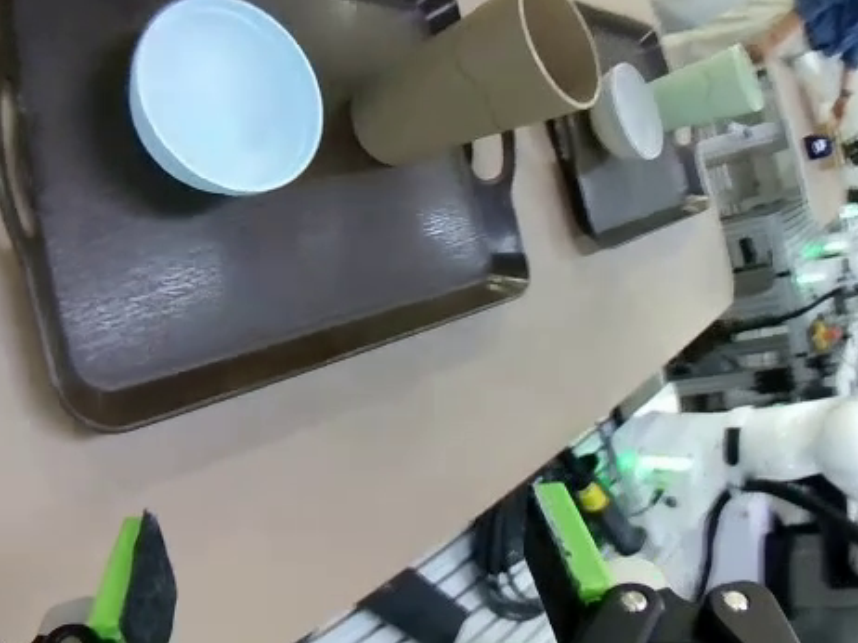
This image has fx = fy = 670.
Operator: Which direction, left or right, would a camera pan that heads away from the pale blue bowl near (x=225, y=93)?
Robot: right
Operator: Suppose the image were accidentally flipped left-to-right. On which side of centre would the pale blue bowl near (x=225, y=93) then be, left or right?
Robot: right
